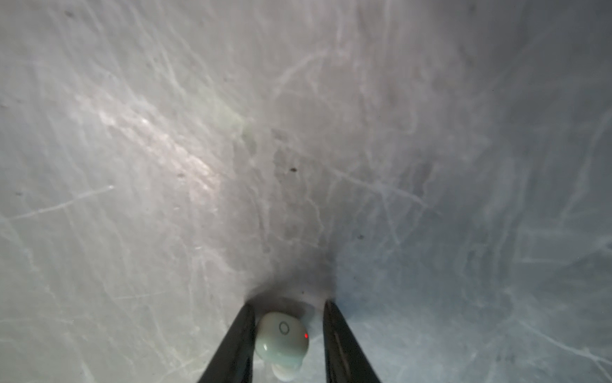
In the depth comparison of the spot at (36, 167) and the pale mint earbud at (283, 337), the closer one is the spot at (36, 167).
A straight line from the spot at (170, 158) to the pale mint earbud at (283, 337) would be 7.0 cm long.
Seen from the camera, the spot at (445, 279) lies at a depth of 9.3 cm.
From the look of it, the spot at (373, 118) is 6.3 cm from the camera.
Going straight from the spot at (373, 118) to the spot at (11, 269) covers 13.3 cm.
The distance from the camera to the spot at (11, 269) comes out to 7.9 cm.
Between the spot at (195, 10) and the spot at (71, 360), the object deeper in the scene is the spot at (71, 360).
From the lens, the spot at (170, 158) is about 6.4 cm away.
